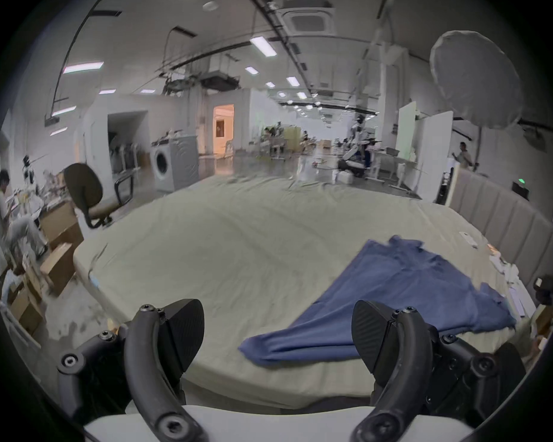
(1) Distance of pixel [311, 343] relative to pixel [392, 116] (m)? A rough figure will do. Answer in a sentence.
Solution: The actual distance between pixel [392, 116] and pixel [311, 343] is close to 6.6 m.
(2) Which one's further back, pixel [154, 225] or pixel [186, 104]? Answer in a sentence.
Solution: Of pixel [154, 225] and pixel [186, 104], the more distant from the viewpoint is pixel [186, 104].
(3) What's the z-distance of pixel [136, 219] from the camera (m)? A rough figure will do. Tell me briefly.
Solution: Along the camera's viewing axis, pixel [136, 219] is 0.6 m out.
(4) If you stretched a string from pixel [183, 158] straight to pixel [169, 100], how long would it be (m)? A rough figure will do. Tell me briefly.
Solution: As the crow flies, pixel [183, 158] to pixel [169, 100] is 6.0 m.
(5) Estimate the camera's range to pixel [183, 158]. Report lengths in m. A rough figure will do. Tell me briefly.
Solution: From the lens, pixel [183, 158] is about 2.2 m away.
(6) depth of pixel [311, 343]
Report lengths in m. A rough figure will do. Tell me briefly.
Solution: The picture puts pixel [311, 343] at a depth of 0.2 m.
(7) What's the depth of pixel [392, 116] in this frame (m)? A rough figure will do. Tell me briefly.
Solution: Pixel [392, 116] appears at a camera distance of 4.1 m.
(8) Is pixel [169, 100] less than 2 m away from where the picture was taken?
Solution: nope
